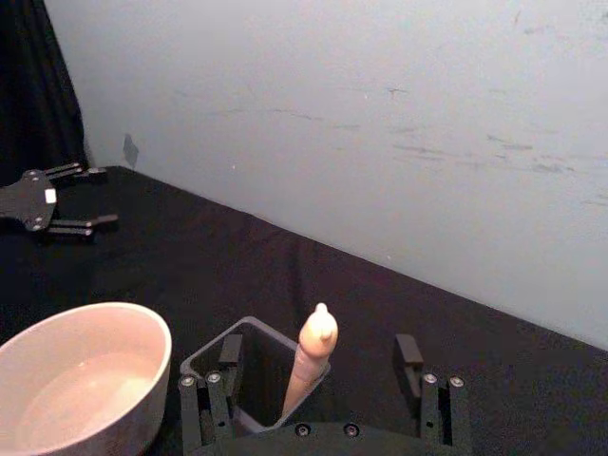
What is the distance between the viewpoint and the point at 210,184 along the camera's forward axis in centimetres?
67.4

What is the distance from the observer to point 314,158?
50.3 centimetres

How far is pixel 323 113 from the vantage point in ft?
1.53

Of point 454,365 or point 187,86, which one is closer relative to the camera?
point 454,365

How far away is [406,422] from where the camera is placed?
296 millimetres

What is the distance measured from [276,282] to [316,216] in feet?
0.42

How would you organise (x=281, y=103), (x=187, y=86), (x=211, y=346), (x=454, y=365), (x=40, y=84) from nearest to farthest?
(x=211, y=346)
(x=454, y=365)
(x=281, y=103)
(x=187, y=86)
(x=40, y=84)

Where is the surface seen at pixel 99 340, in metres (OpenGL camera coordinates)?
(-0.173, -0.096, -0.318)

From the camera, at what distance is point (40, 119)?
0.85m

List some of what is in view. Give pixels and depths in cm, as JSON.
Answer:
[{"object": "spoon", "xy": [317, 328], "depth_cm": 16.6}, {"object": "holder", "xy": [211, 358], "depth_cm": 20.4}]

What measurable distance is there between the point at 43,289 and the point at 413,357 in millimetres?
468

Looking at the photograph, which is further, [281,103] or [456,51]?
[281,103]

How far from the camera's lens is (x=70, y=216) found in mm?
637

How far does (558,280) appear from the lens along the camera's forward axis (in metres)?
0.37

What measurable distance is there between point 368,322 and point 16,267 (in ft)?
1.51

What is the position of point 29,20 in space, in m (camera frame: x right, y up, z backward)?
(-0.577, 0.442, -0.788)

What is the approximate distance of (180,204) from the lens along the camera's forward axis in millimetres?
664

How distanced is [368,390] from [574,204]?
250mm
